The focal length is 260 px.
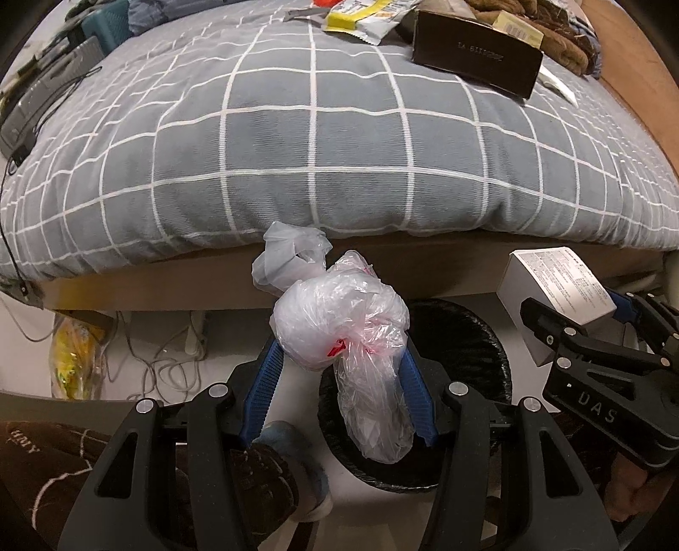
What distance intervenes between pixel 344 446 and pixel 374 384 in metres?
0.263

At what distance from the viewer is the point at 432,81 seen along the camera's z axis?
0.403ft

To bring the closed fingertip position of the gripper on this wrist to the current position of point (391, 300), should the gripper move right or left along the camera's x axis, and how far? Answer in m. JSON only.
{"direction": "right", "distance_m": 0.023}

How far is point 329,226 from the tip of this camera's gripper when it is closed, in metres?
0.064

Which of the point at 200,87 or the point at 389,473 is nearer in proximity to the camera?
the point at 200,87

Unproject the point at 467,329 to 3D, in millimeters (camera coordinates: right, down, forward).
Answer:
(195, 76, 354)

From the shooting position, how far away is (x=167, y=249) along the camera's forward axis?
0.148 meters

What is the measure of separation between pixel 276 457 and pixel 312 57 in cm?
60.1

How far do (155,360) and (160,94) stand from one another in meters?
0.669

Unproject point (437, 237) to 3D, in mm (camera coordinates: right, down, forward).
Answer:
(78, -32, 192)

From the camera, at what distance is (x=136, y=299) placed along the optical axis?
278 millimetres

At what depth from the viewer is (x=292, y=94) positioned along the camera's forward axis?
0.381ft

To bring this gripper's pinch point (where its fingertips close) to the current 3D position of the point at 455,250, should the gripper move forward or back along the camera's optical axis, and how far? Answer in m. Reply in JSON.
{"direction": "forward", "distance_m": 0.078}

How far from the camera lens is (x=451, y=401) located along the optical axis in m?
0.068

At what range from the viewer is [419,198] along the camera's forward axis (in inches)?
4.98

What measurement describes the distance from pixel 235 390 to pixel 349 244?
5.35 inches

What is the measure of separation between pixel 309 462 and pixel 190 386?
34.2 cm

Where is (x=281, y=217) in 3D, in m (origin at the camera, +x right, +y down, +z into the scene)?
(-0.030, -0.033, 0.136)

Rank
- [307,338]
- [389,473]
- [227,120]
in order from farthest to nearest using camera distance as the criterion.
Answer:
1. [389,473]
2. [227,120]
3. [307,338]

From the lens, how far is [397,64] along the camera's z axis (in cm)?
12.8

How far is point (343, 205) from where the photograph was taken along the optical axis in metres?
0.130

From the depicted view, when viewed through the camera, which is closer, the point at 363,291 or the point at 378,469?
the point at 363,291

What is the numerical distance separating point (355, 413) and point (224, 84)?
188mm

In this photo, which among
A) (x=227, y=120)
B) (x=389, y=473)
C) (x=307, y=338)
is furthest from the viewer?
(x=389, y=473)

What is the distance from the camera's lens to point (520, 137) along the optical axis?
4.69 inches

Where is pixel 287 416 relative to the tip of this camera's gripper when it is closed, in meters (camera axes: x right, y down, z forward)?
(-0.112, 0.277, 0.393)

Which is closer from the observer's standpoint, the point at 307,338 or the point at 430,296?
the point at 307,338
